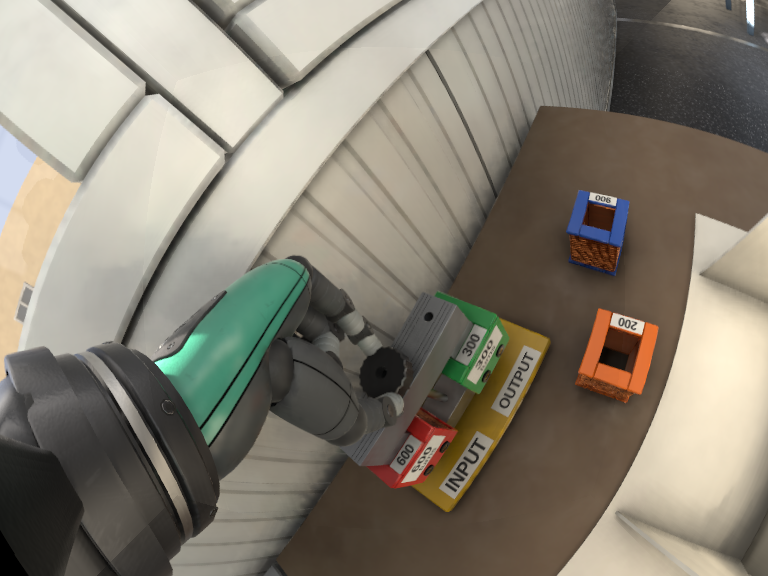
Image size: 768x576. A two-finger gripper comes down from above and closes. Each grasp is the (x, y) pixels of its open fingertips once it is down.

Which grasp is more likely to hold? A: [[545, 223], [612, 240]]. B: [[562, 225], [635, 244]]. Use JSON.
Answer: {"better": "B", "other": "finger_hits_object"}

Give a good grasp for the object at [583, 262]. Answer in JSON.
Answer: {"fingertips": [[565, 225], [632, 243]]}

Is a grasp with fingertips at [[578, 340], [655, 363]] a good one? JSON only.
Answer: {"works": true}

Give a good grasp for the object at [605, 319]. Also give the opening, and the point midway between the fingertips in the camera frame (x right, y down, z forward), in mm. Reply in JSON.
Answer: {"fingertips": [[576, 346], [653, 371]], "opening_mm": 80, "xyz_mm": [202, 62, 210]}

